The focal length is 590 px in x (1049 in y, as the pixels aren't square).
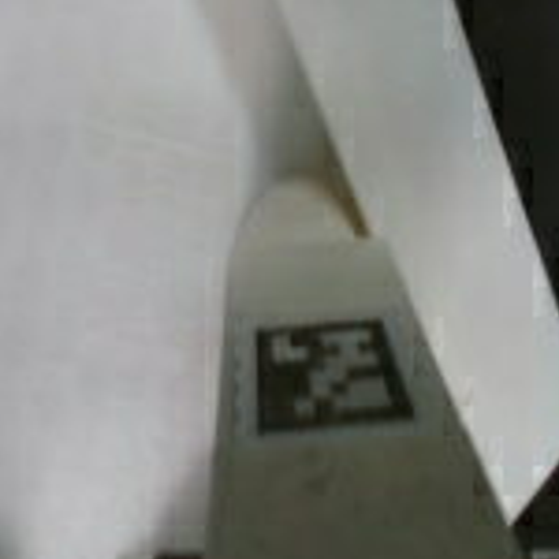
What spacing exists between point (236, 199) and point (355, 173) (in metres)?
0.036

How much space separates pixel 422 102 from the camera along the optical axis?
4.41 inches

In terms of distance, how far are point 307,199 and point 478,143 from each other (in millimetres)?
38

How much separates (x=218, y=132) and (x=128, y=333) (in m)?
0.035

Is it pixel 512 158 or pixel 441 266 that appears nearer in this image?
pixel 441 266

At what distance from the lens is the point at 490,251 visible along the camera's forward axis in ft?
0.387

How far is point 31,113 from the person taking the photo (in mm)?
133

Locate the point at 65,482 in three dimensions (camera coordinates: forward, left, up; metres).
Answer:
(0.148, 0.053, -0.028)

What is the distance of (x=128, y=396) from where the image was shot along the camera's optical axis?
0.145 meters

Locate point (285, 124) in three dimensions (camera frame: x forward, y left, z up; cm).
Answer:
(13.7, -0.1, 2.0)

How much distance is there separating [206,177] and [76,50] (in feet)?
0.105

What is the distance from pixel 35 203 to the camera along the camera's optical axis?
0.136 metres

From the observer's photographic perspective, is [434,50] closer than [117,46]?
Yes

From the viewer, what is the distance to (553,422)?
0.412 feet

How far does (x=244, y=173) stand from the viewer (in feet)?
0.453

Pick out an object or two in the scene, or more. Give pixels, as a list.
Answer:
- leg (333, 374)

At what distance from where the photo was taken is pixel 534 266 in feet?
0.391

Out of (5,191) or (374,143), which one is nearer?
(374,143)
